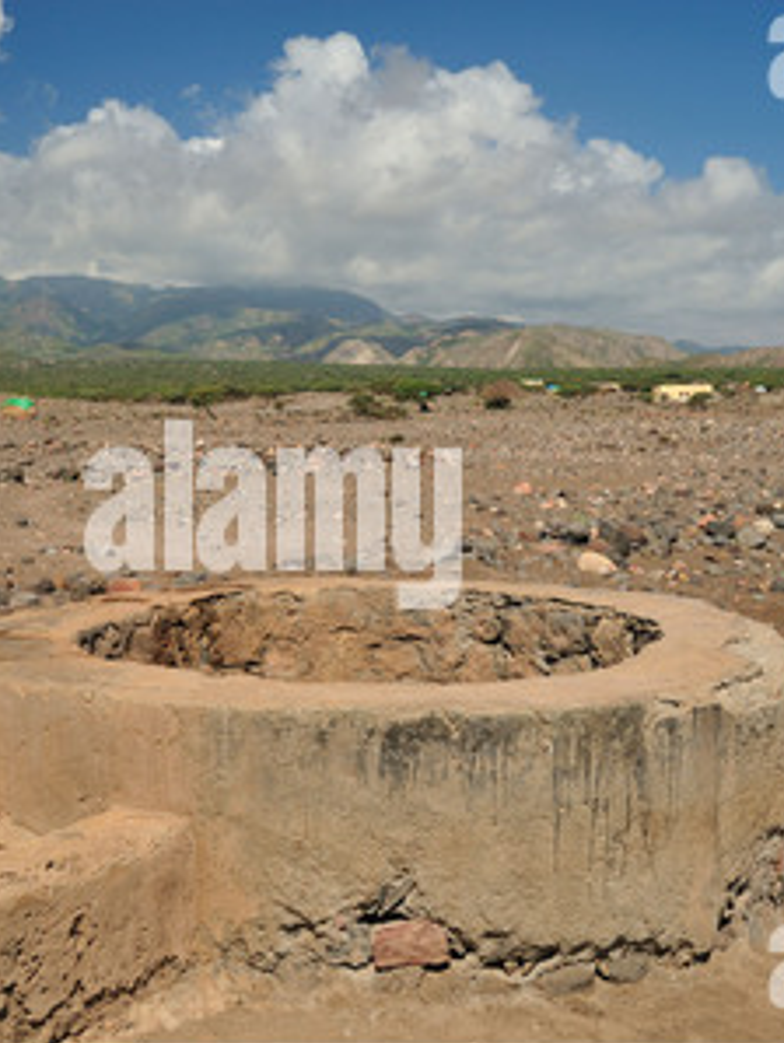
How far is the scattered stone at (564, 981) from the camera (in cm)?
406.6
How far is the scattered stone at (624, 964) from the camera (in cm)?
410.5
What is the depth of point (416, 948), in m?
4.05
